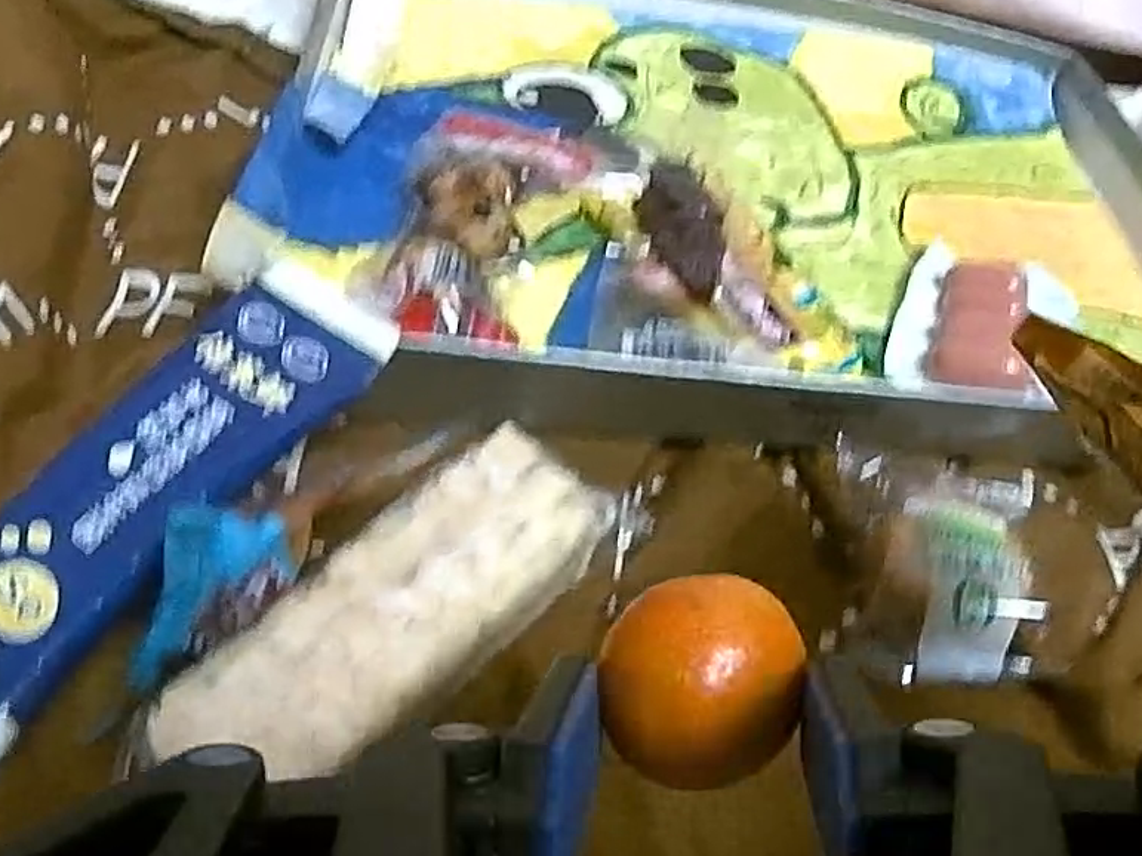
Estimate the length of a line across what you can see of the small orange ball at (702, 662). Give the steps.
Actual span ≈ 3.1 cm
Edges: (702, 575), (702, 788)
Span in the image = 788 - 575 = 213 px
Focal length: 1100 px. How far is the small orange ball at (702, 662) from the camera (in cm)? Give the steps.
Distance = focal length · actual span / span in the image = 1100 · 3.1 / 213 = 16.0 cm
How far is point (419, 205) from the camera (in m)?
0.345
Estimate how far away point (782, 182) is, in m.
0.427
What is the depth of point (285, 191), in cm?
31.1
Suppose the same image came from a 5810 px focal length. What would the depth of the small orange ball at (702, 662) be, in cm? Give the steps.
Distance = focal length · actual span / span in the image = 5810 · 3.1 / 213 = 84.6 cm
